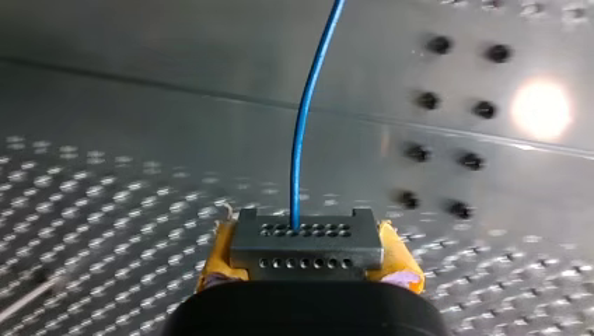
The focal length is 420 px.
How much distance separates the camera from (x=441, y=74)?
9.21 inches

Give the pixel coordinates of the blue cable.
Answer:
(301,132)

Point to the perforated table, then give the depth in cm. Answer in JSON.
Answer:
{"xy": [90, 189], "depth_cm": 29.2}

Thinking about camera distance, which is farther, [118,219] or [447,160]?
[118,219]

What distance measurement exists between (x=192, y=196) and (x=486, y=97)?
0.189 metres

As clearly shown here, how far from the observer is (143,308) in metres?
0.313

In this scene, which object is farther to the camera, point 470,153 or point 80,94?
point 80,94

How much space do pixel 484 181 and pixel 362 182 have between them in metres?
0.070

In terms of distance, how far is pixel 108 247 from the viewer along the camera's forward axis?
0.994 ft

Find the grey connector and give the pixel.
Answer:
(306, 242)

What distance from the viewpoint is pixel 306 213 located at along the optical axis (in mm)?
271

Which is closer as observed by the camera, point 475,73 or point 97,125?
point 475,73

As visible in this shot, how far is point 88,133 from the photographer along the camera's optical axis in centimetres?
28.0

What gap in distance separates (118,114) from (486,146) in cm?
22.6

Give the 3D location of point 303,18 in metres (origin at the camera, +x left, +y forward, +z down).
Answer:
(-0.003, 0.237, -0.090)

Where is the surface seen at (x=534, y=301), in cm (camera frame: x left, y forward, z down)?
(-14.6, 26.2, 7.5)

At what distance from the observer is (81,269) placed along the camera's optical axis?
12.31 inches

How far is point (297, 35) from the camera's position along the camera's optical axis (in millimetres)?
241

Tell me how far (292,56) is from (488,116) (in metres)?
0.116

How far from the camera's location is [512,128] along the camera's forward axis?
23.6 centimetres
